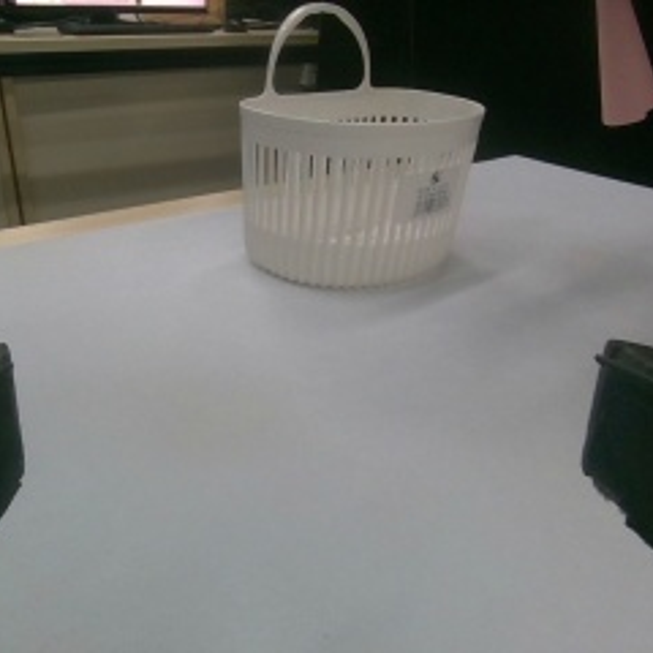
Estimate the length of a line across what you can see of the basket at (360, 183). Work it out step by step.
Physical span: about 14.1 cm
Edge pixels: (241, 125), (466, 179)
Span in pixels = sqrt((466 - 241)^2 + (179 - 125)^2) = 231 px
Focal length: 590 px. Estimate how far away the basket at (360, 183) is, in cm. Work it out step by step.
Depth = focal length * physical span / span in pixels = 590 * 14.1 / 231 = 36.0 cm
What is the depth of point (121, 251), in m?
0.413
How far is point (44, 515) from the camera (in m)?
0.209
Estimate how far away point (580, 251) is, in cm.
43.4
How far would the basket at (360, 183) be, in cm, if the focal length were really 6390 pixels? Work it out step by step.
Depth = focal length * physical span / span in pixels = 6390 * 14.1 / 231 = 390.0 cm
